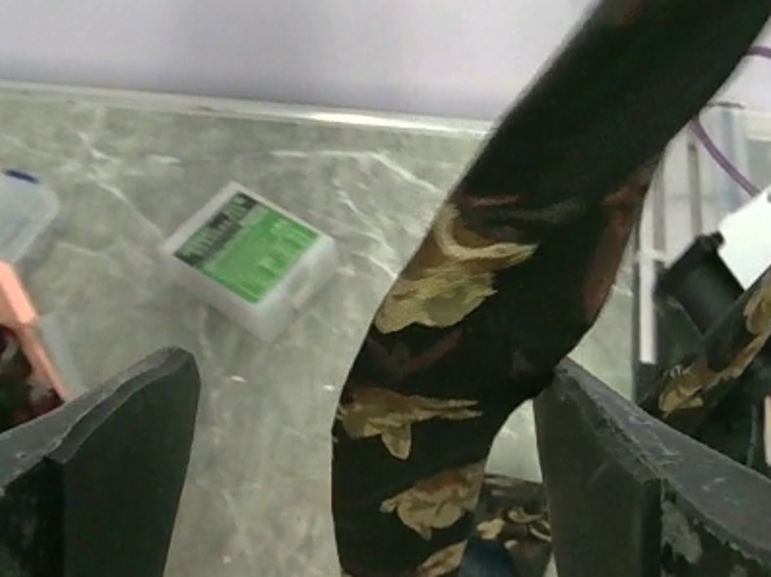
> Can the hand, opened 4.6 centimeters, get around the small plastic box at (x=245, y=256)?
no
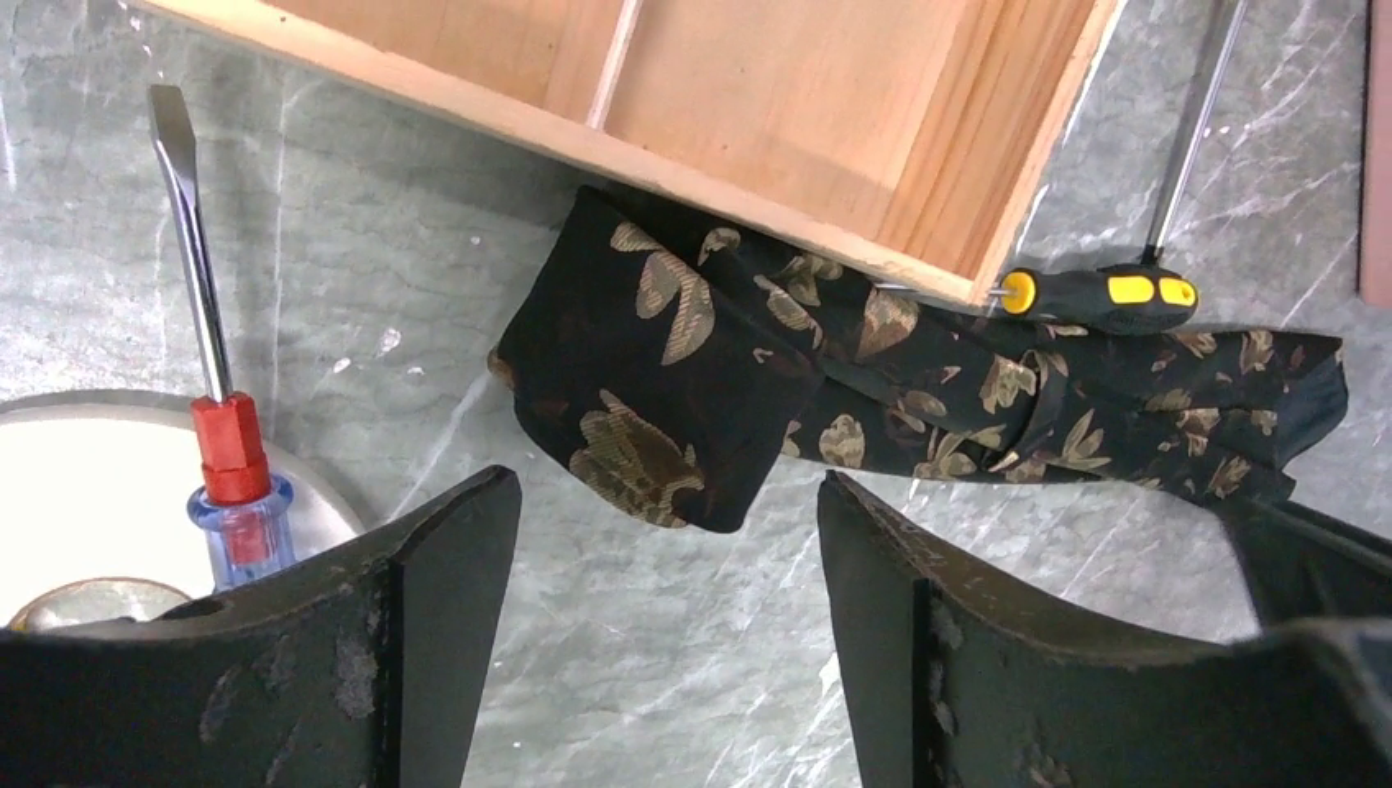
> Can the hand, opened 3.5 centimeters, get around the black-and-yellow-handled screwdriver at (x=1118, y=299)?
yes
